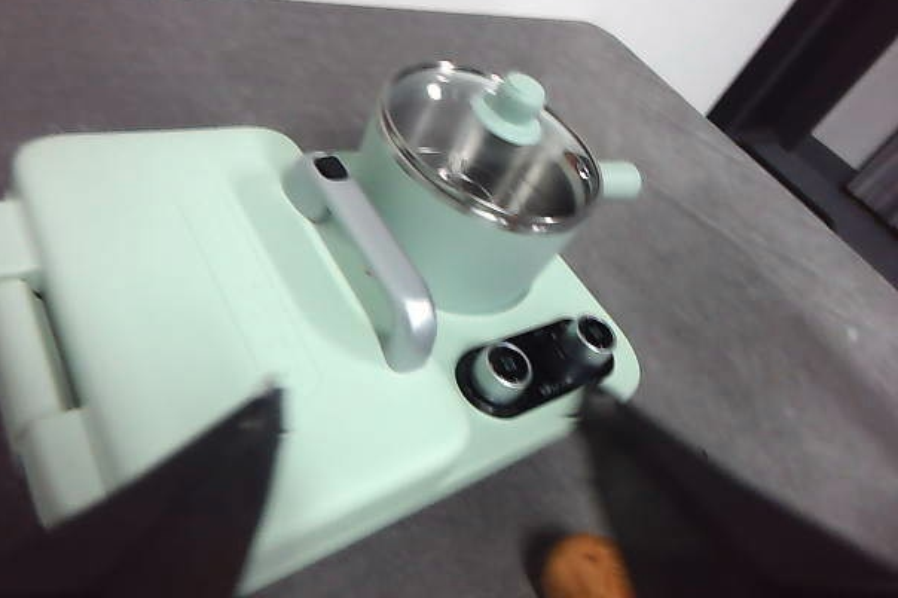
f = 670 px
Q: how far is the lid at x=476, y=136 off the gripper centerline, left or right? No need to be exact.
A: 26 mm to the right
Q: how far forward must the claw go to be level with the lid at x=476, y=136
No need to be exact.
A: Approx. 317 mm
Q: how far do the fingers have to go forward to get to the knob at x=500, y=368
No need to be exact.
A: Approx. 241 mm
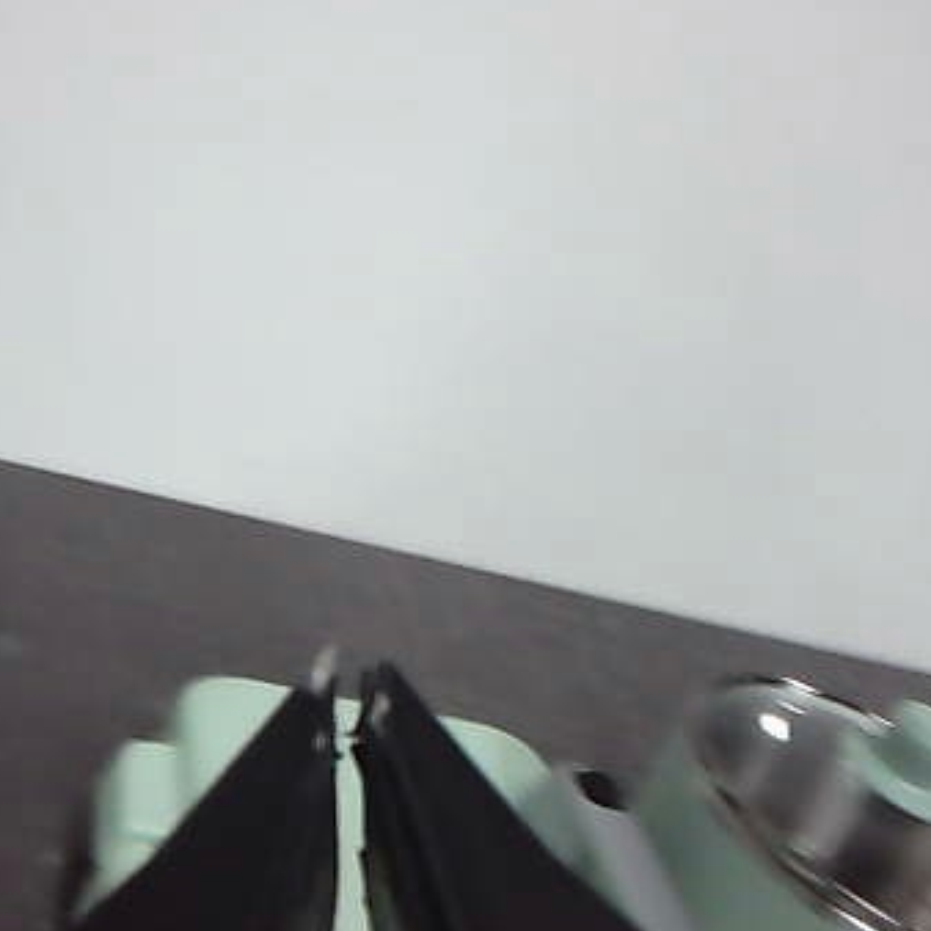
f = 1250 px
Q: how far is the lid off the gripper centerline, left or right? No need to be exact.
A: 189 mm to the right
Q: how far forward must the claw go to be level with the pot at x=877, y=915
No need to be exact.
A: Approx. 225 mm
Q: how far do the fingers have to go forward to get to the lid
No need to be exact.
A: Approx. 283 mm
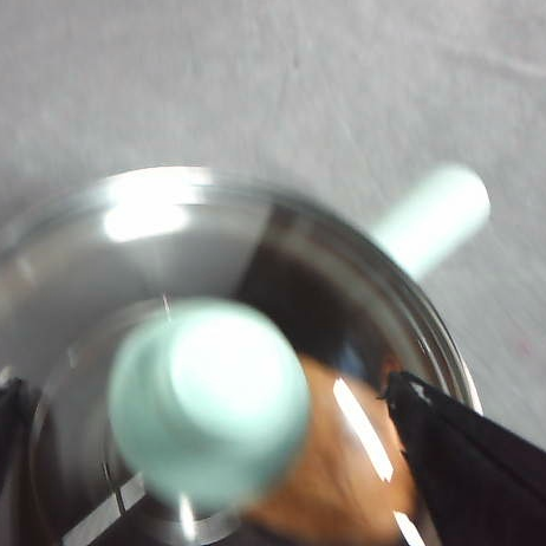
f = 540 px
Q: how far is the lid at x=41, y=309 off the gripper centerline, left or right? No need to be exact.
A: 55 mm to the left
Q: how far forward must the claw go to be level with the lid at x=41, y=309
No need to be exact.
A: Approx. 52 mm
